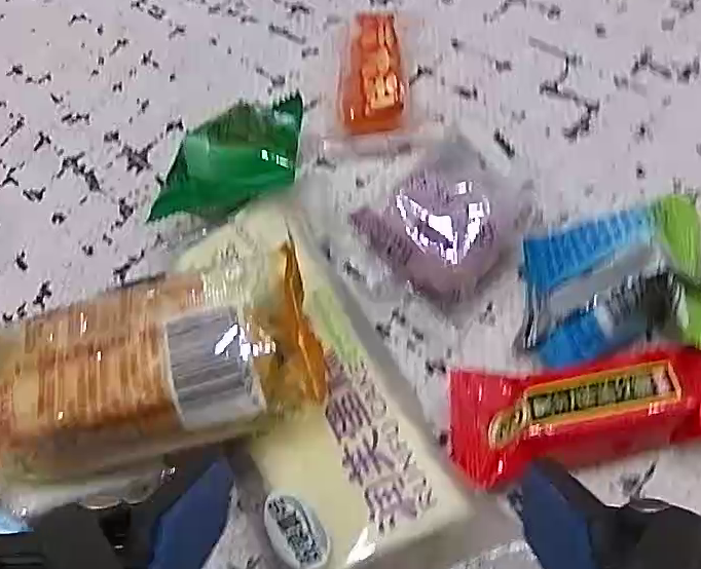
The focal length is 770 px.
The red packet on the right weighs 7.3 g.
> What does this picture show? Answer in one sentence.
It shows a group of small packaged goods, probably snacks, spread out on a speckled surface in front of a gripper.
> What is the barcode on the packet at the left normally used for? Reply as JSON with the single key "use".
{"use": "identifying the product when it is scanned"}
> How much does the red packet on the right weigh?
The red packet on the right weighs 7.3 g.
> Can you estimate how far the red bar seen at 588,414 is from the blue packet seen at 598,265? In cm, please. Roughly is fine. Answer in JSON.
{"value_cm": 4}
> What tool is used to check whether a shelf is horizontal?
A spirit level
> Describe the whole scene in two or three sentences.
Several wrapped items in different colours lie on a white surface with black speckles. A clear packet with brown contents rests on top of a long cream packet, and green, orange, purple, blue-and-green and red packets lie around them. Dark and blue gripper parts show at the bottom edge.
